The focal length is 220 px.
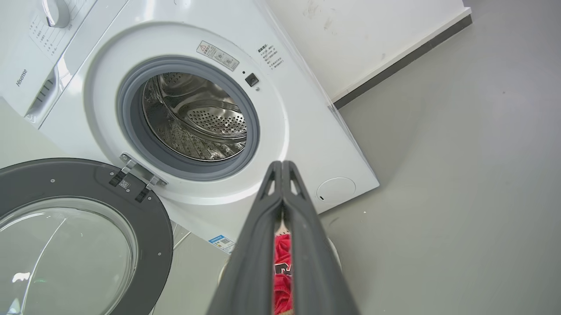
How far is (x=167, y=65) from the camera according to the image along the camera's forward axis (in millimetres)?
438

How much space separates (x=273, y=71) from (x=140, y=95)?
1.072 feet

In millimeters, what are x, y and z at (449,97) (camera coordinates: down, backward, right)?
(-191, -711, 578)

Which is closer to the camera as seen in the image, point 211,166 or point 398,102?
point 211,166

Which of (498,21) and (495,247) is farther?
(498,21)

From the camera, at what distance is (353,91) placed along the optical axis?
1.06m

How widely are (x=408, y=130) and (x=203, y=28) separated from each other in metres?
0.69

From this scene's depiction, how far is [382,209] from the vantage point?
0.60 metres

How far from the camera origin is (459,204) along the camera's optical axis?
487mm

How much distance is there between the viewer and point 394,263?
19.44 inches

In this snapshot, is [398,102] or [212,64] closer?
[212,64]

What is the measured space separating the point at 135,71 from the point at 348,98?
90.5 centimetres

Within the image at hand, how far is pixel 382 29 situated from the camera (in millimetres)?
908

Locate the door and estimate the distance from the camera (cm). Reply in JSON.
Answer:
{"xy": [79, 180], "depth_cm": 48.4}

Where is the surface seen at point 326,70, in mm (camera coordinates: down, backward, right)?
(-393, -1008, 225)

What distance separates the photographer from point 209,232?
747mm

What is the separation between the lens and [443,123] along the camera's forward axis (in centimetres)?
66.0

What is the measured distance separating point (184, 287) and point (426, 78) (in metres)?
1.35
